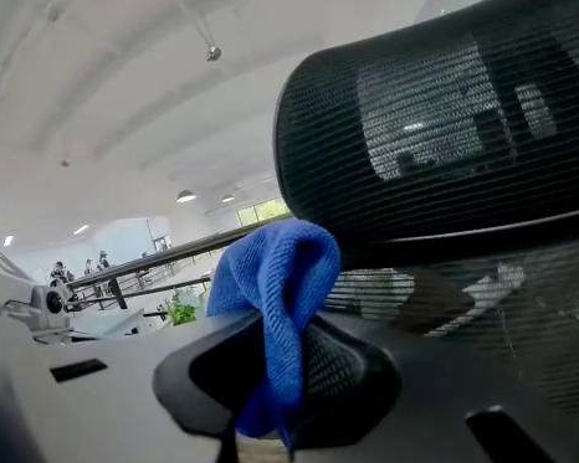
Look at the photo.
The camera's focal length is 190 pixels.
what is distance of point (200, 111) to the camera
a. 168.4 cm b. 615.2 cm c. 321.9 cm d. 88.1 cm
c
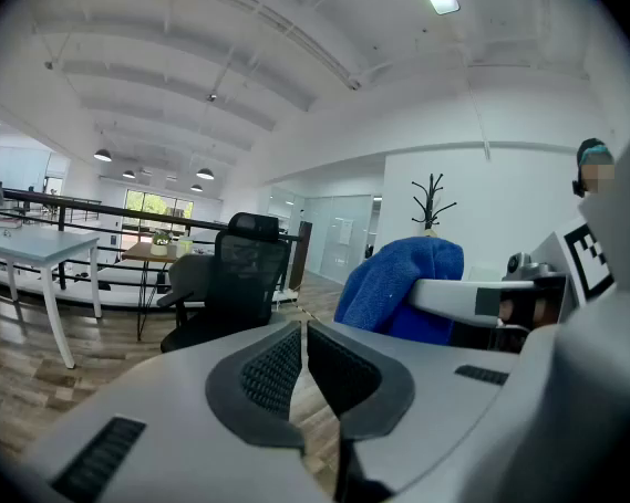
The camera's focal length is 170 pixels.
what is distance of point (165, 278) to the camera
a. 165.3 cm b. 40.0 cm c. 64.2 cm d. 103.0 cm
a
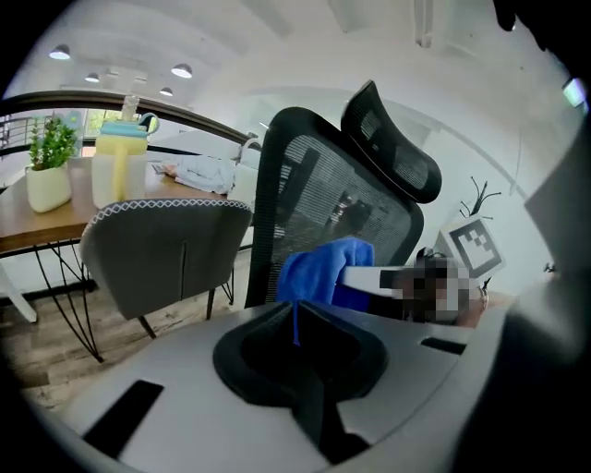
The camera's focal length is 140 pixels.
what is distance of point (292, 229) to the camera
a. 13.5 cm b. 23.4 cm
b
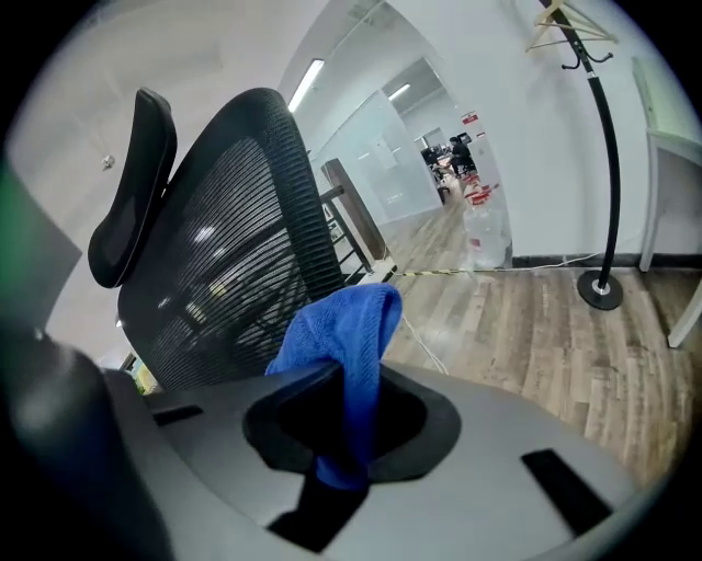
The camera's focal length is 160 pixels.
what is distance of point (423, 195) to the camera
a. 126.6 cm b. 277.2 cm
b
